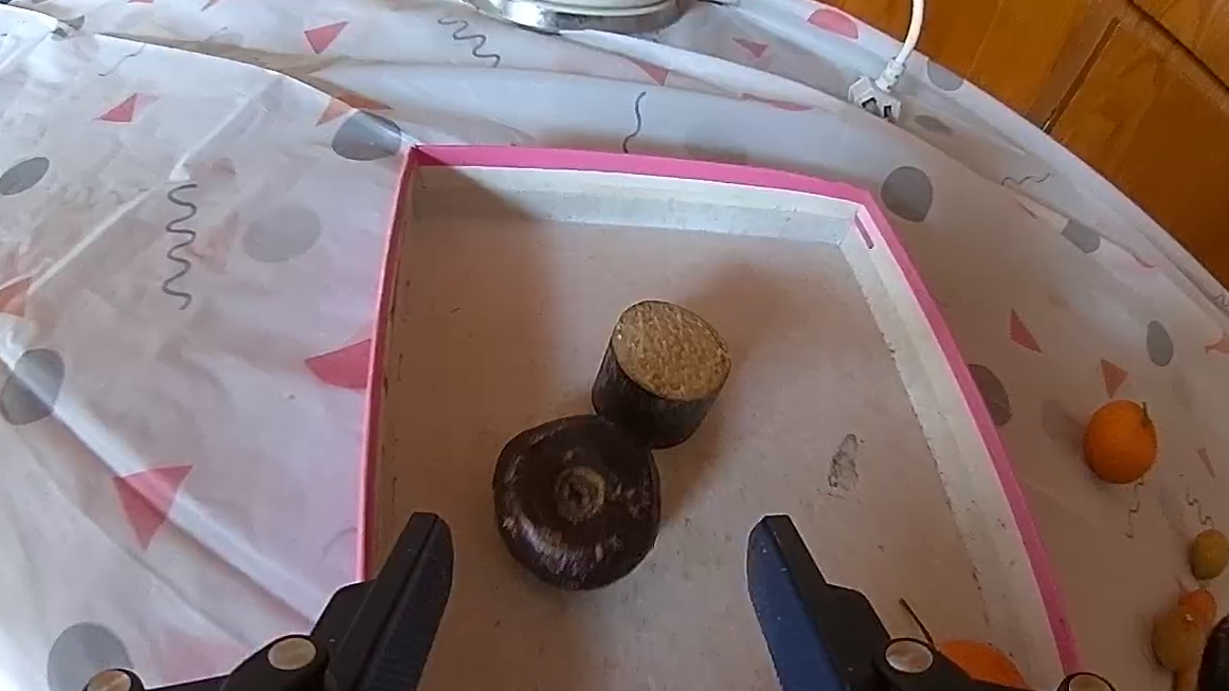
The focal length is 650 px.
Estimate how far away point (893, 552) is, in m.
0.184
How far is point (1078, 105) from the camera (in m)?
0.368
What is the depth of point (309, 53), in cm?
29.8
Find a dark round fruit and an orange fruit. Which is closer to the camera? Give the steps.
Dark round fruit: at (576, 489), depth ≈ 15.2 cm
Orange fruit: at (1117, 432), depth ≈ 21.9 cm
Depths: 15.2 < 21.9
Closer: dark round fruit
